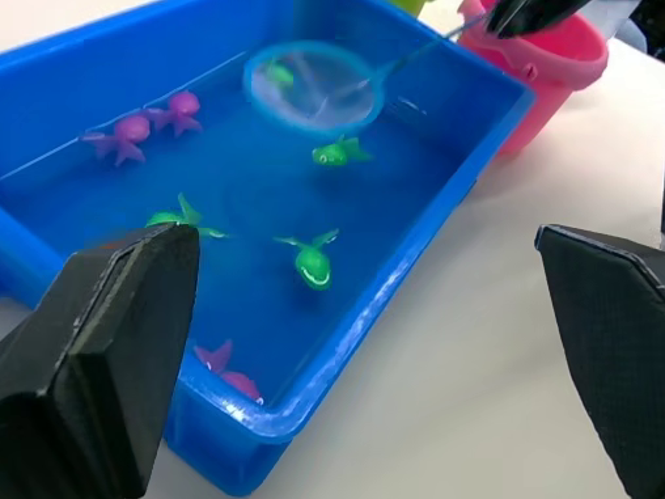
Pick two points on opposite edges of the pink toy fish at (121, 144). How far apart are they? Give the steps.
True size ≈ 3.0 cm
Opposite edges: (97, 155), (149, 133)
Size in pixels = sqrt((149 - 97)^2 + (155 - 133)^2) = 56 px
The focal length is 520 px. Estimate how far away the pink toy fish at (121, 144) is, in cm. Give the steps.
Depth = focal length * true size / size in pixels = 520 * 3.0 / 56 = 27.9 cm
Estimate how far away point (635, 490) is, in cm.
7.0
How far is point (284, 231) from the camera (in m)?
0.28
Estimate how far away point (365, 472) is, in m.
0.23
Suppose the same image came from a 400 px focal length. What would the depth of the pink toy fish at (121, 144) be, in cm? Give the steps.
Depth = focal length * true size / size in pixels = 400 * 3.0 / 56 = 21.4 cm
